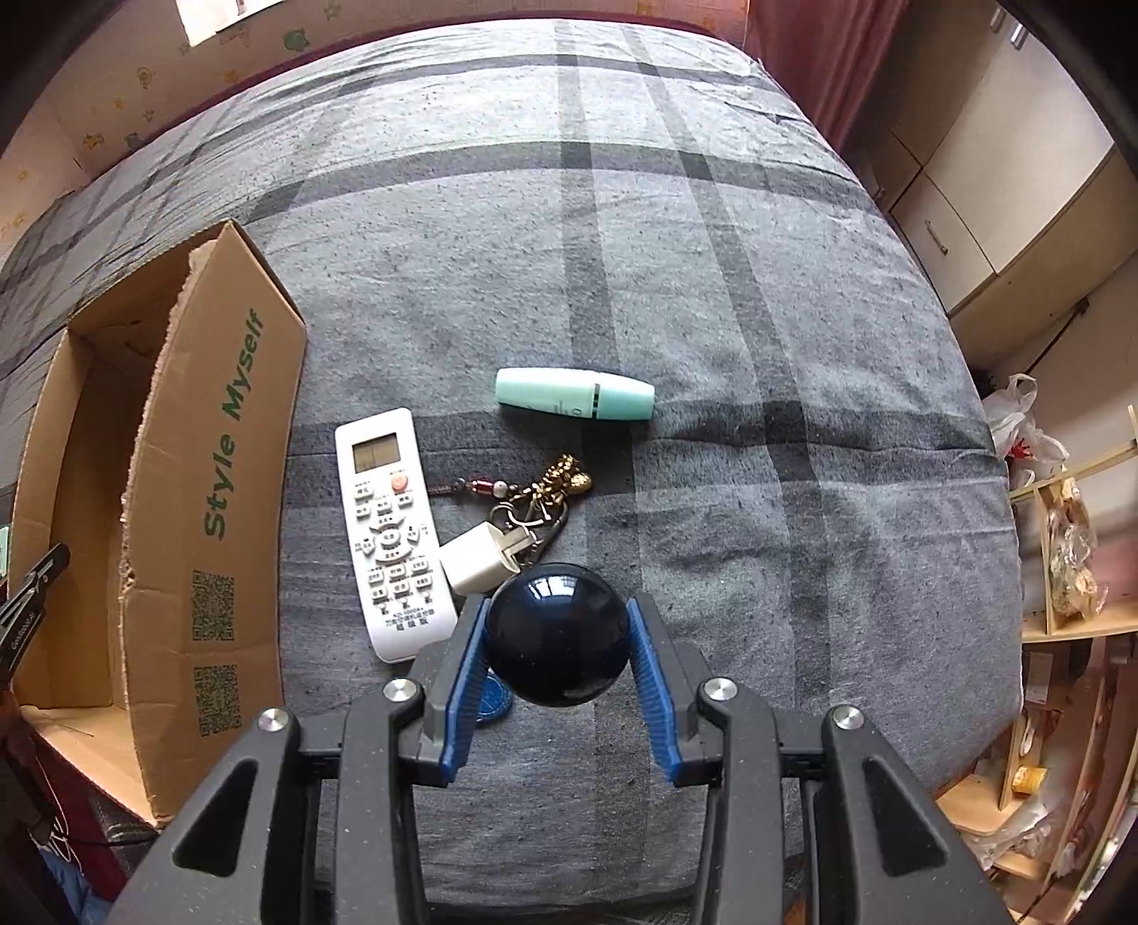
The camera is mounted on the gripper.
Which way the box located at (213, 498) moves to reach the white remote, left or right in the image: right.
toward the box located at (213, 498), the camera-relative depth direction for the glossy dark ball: farther
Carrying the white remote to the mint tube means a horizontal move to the right in the frame.
